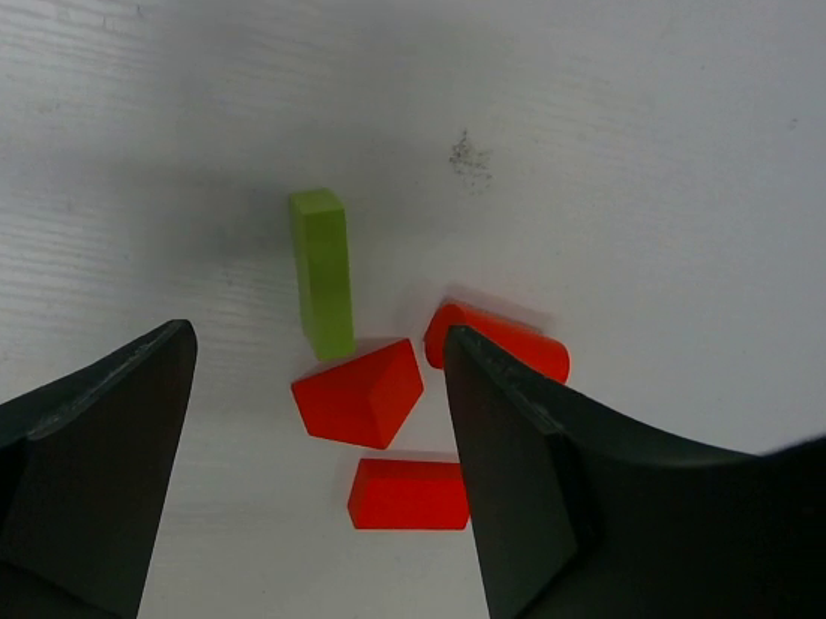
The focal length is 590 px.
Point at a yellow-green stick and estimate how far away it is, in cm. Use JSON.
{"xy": [321, 273], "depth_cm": 17.5}
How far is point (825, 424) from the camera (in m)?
0.300
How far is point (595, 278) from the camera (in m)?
0.232
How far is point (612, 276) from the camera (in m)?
0.234
